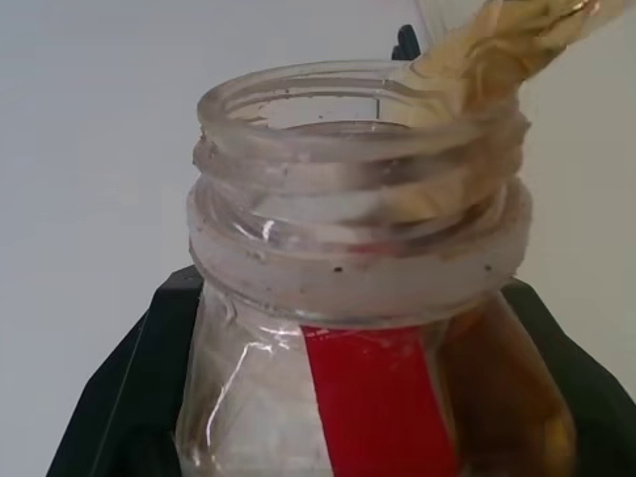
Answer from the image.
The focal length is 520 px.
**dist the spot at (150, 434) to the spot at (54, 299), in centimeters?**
Roughly 54.6 cm

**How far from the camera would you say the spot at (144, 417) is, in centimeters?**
Roughly 6.0 cm

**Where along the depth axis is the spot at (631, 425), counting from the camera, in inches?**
Roughly 2.7 in

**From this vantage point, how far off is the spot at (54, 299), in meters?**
Roughly 0.536 m

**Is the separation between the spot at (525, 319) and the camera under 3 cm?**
No

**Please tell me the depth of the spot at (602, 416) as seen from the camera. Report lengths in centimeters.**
Roughly 6.9 cm

